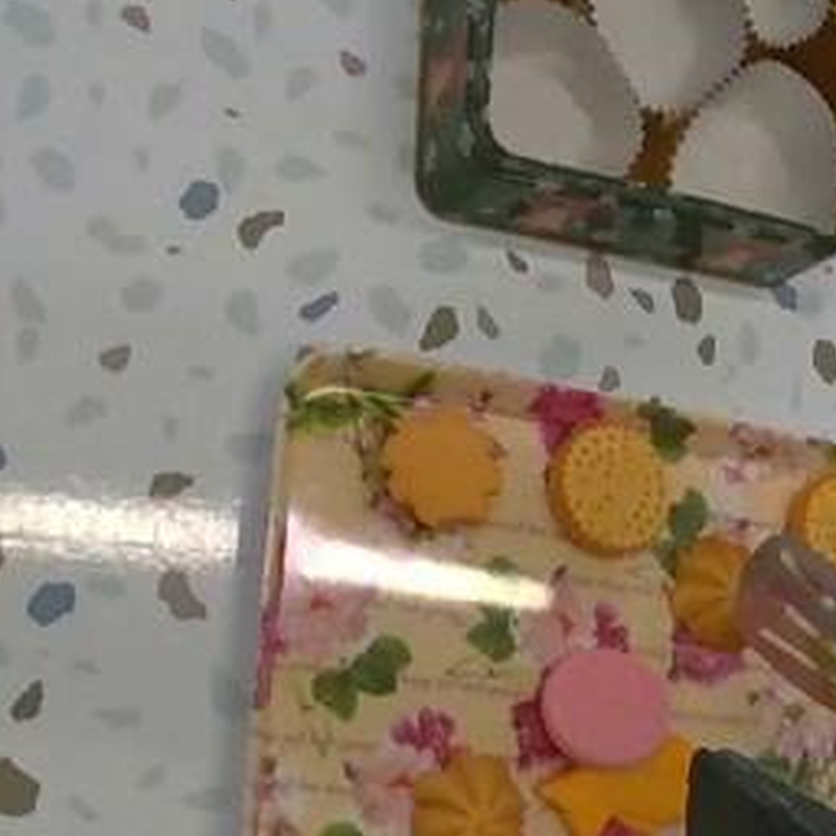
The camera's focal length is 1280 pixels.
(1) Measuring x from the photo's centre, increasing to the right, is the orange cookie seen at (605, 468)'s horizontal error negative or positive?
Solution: Positive
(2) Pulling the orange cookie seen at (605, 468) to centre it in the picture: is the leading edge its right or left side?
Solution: Left
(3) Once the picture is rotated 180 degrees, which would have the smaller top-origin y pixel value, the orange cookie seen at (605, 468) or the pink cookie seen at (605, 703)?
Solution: The pink cookie
